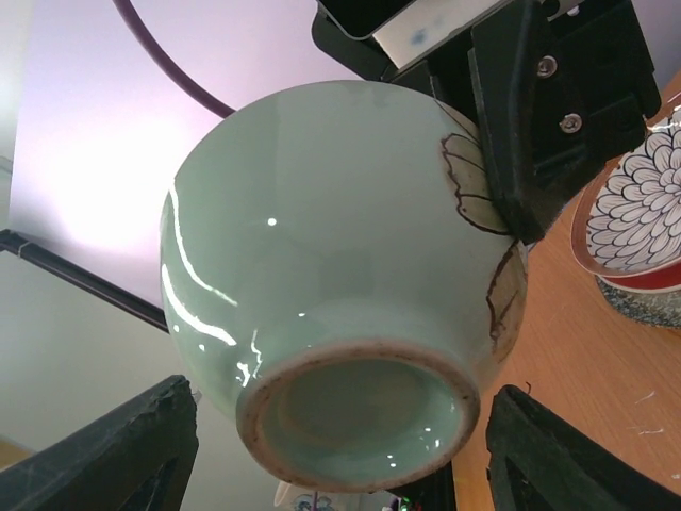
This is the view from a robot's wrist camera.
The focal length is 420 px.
**Question:** Of the surface at (365, 417) and the large speckled grey-beige plate at (651, 302), which is a longer way from the camera?
**Answer:** The large speckled grey-beige plate at (651, 302).

**Question:** Please determine how far apart the surface at (116, 290) and the large speckled grey-beige plate at (651, 302) are.
**Answer:** 93.7 centimeters.

**Question:** What's the spatial distance between the surface at (615, 421) and the surface at (310, 56)?
**Answer:** 61.5 centimeters.

**Question:** Roughly how far is the surface at (221, 308) from the surface at (194, 203) in the actual scene?
**Answer:** 2.6 centimeters.

**Question:** How far into the scene is the surface at (519, 458), counting from the camera?
**Answer:** 7.7 centimeters.

**Question:** How far away does the surface at (221, 308) sit from the point where this was shot?
**Answer:** 8.6 centimeters.

